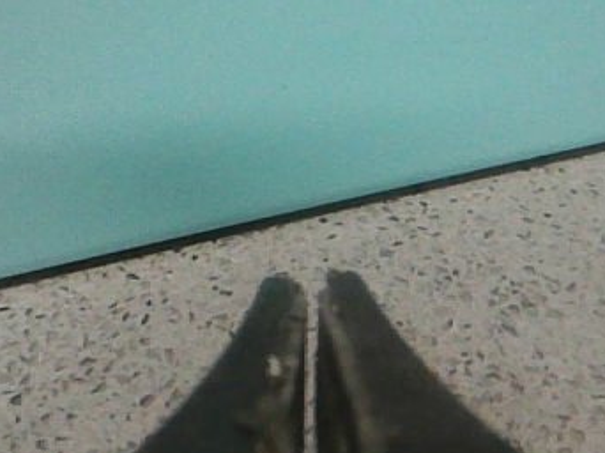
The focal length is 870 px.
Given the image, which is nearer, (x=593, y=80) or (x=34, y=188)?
(x=34, y=188)

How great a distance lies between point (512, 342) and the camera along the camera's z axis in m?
0.181

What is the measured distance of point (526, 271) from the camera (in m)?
0.195

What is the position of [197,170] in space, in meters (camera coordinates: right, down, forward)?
(-0.022, -0.012, 0.185)

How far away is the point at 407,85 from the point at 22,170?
81 mm

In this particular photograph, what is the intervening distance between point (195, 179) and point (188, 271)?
23 mm

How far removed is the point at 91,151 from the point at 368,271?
6.6 centimetres

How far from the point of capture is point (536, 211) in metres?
0.210

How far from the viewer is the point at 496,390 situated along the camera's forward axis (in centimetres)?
17.2

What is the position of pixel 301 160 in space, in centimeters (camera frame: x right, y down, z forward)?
(0.0, -1.5, 19.2)

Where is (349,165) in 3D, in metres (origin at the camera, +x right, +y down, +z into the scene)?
(0.011, -0.014, 0.198)

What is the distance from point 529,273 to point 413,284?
0.026 metres

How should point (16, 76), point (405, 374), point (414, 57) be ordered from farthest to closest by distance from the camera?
point (414, 57) > point (16, 76) > point (405, 374)

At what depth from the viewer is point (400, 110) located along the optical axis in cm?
19.0

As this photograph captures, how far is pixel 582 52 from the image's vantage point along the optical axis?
0.195 metres

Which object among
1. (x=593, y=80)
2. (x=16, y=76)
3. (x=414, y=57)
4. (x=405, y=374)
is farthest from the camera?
(x=593, y=80)

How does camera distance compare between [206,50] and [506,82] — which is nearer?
[206,50]

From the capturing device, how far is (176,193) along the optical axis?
188mm

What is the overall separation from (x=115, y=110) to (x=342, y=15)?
1.89 inches

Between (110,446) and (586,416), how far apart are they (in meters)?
0.088

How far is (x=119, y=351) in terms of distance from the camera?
181 mm

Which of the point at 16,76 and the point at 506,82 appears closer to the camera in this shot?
the point at 16,76

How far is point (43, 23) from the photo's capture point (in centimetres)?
15.1
